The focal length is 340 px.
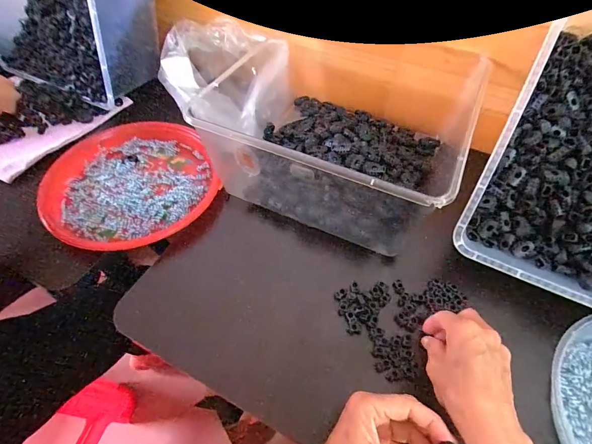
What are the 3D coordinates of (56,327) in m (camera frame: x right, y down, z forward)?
(-0.403, 0.178, 0.576)

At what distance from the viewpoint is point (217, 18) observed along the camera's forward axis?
0.61 metres

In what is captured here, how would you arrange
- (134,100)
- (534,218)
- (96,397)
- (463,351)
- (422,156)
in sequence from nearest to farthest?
(463,351) < (534,218) < (422,156) < (134,100) < (96,397)

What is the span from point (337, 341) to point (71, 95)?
615mm

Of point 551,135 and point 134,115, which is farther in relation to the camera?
point 134,115

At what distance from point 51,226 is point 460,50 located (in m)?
0.60

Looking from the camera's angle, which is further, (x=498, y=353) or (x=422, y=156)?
(x=422, y=156)

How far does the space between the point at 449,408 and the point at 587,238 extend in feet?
0.79

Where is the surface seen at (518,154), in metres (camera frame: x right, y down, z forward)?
(0.249, -0.076, 0.384)

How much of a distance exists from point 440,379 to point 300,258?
0.815 ft

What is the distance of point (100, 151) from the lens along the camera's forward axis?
53.9 cm

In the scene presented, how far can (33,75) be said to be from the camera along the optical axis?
0.67 meters

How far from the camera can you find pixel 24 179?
20.93 inches

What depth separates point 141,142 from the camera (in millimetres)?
561

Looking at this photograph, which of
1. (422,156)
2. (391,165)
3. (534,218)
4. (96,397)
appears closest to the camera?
(534,218)

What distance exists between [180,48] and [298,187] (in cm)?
37.5

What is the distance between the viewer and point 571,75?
390 mm

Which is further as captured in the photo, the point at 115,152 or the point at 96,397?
the point at 96,397

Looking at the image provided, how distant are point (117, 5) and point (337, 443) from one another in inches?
26.37

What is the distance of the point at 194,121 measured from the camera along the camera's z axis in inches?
14.92

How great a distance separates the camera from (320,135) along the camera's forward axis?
497 millimetres

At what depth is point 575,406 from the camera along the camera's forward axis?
329mm

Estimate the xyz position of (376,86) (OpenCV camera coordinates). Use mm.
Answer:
(136, -229, 578)
